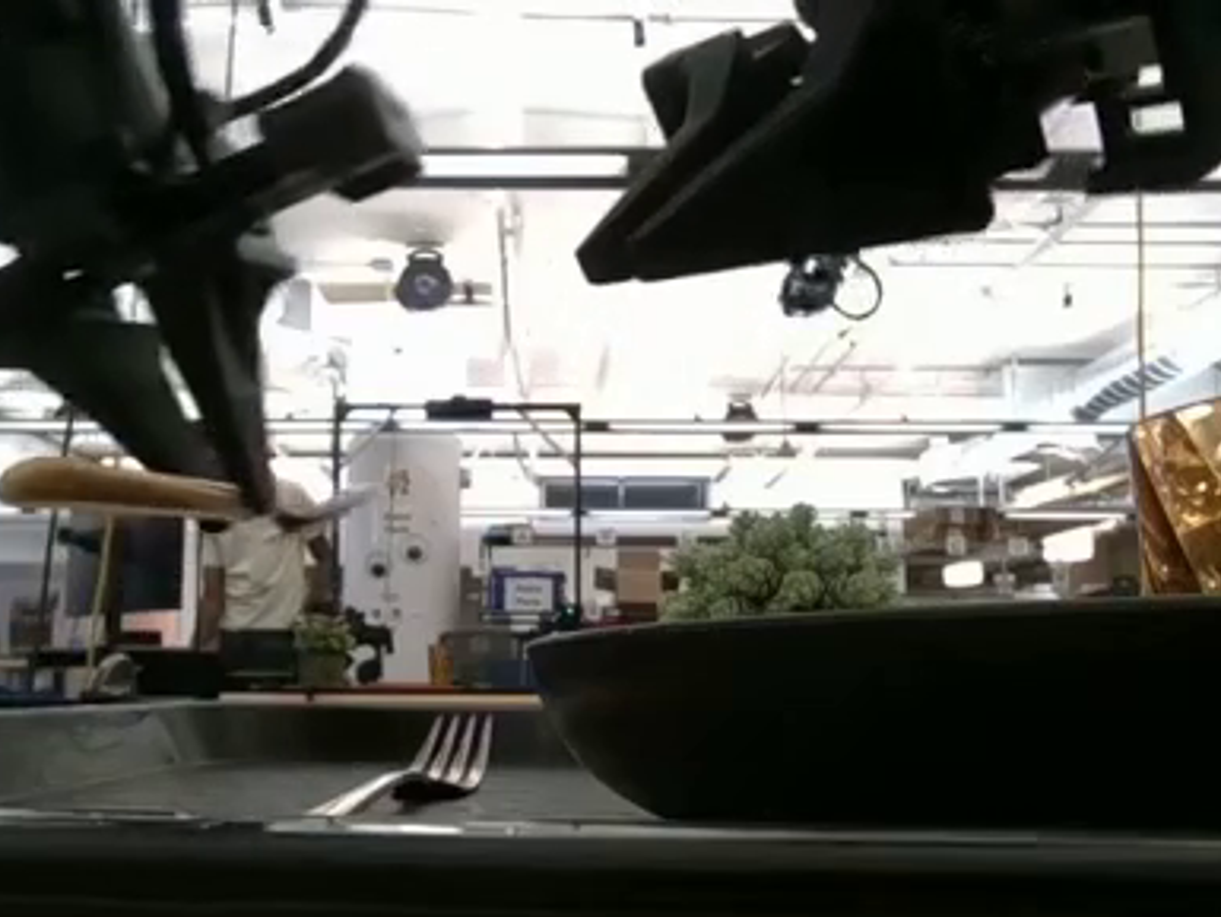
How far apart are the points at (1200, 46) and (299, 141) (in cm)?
19.5
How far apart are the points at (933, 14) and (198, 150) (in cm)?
21.1
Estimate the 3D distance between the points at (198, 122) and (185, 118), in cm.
0.4
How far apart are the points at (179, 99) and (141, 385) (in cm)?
9.0
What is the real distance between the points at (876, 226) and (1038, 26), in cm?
4.8
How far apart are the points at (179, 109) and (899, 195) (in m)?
0.215
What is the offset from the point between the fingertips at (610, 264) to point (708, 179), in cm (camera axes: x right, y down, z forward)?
2.0, -1.3, -2.0
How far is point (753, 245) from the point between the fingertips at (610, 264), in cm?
3.4
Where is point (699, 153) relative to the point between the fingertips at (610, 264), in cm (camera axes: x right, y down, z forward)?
2.5, -3.4, 1.9
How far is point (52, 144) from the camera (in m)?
0.273
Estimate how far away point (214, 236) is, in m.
0.286
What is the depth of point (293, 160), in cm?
26.4
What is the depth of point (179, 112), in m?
0.316
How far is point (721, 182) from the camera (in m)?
0.231
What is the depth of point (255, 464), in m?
0.308
